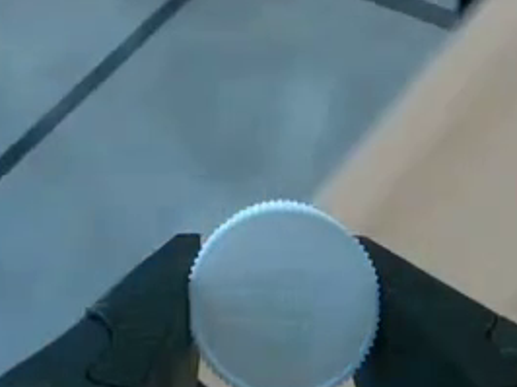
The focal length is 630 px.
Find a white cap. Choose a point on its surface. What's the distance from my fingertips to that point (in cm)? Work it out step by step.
Where the fingertips would meet: pixel (282, 267), depth ≈ 11.0 cm
White cap: pixel (282, 277), depth ≈ 8.6 cm
Ahead = object depth - fingertip depth = 8.6 - 11.0 = -2.4 cm
Right of the fingertips ≈ -0.2 cm
Down from the fingertips ≈ -0.3 cm
Distance = √(ahead² + right² + down²) = √((-2.4)² + (-0.2)² + (-0.3)²) = 2.4 cm
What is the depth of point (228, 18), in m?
1.94
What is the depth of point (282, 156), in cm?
159.4
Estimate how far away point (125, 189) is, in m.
1.67
